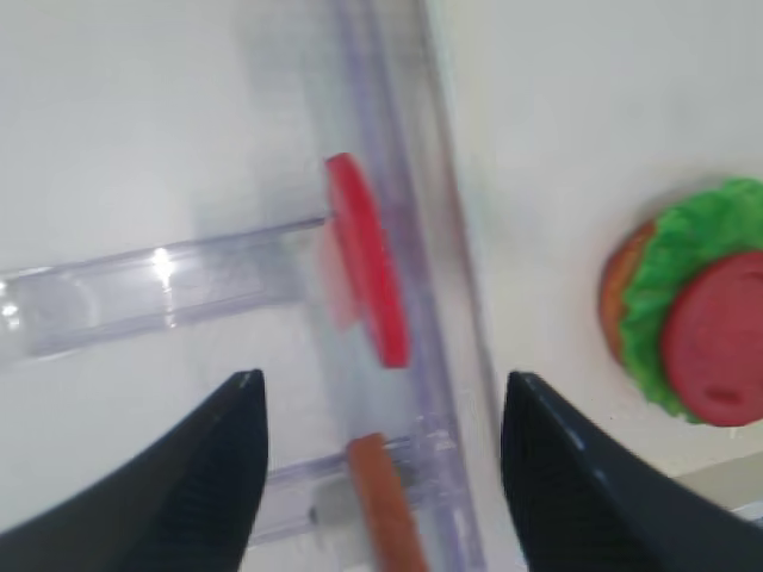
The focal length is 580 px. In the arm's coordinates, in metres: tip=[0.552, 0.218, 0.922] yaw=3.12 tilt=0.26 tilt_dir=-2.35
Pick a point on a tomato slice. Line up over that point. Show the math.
Tomato slice: at (711, 342)
Where the gripper would land: (338, 293)
Gap right in the picture ≈ 0.169 m
Gap up in the picture ≈ -0.035 m
Picture right, in the arm's axes = (cos(yaw), sin(yaw)) = (cos(3.12), sin(3.12)) = (-1.000, 0.022)
Picture up, in the arm's axes = (-sin(yaw), cos(yaw)) = (-0.022, -1.000)
Move = gap right × picture right + gap up × picture up = 0.169 × (-1.000, 0.022) + (-0.035) × (-0.022, -1.000) = (-0.168, 0.039) m
Goal = tip + move = (0.552, 0.218) + (-0.168, 0.039) = (0.384, 0.257) m
Distance to move = √((-0.168)² + 0.039²) = 0.172 m
Lined up before moving (within 0.02 m)? 0.172 ≥ 0.02, so no
